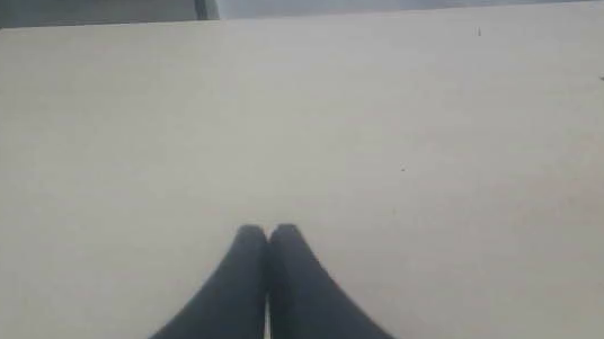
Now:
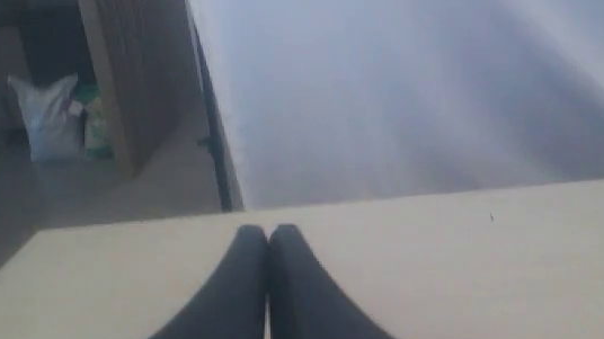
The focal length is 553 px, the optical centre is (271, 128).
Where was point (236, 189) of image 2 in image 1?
[211, 2]
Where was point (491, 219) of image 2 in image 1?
[477, 34]
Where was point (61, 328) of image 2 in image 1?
[29, 122]
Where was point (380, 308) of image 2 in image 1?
[355, 113]
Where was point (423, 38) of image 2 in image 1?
out of view
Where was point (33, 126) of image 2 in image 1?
out of view
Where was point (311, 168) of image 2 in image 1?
out of view
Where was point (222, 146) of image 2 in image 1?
out of view
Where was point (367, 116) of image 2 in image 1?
out of view
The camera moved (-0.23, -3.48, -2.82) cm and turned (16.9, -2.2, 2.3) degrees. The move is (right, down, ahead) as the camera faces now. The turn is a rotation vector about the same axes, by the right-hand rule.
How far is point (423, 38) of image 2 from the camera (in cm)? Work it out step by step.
In image 1: out of view, so can't triangulate
Estimated depth: about 101.8 cm
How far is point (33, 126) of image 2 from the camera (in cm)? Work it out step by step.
In image 1: out of view, so can't triangulate
Estimated depth: about 280.8 cm
